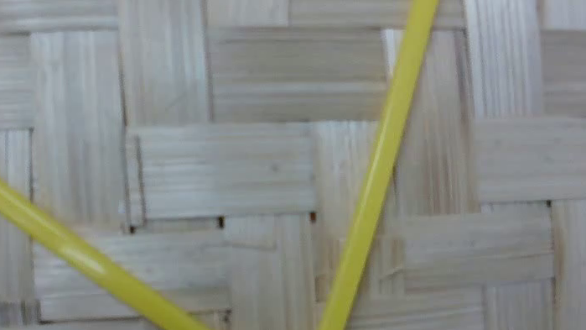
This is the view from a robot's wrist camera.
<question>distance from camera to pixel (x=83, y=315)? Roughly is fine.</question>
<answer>115 mm</answer>
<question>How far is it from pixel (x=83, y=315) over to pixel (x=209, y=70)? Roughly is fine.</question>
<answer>43 mm</answer>
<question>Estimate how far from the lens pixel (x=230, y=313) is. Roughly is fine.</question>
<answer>118 mm</answer>
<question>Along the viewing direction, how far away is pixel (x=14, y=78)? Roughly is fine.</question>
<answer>115 mm</answer>
